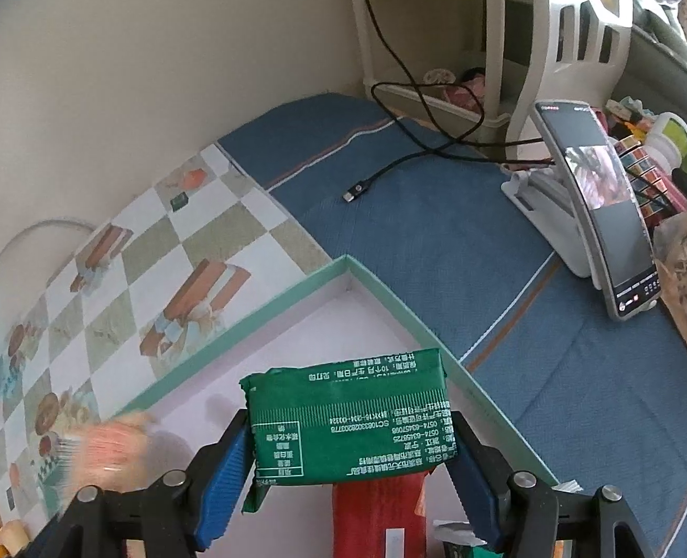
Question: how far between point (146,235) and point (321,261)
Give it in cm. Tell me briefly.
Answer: Best guess: 19.9 centimetres.

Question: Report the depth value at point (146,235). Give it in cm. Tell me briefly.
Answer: It's about 28.7 centimetres away.

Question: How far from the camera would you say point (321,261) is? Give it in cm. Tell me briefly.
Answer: Point (321,261) sits about 22.8 centimetres away.

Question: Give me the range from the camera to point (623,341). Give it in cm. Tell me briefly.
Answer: It's roughly 15.9 centimetres from the lens.

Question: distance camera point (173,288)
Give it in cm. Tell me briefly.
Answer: Roughly 23.7 centimetres from the viewpoint.

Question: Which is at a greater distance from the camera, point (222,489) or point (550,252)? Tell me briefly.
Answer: Point (550,252), it's more distant.

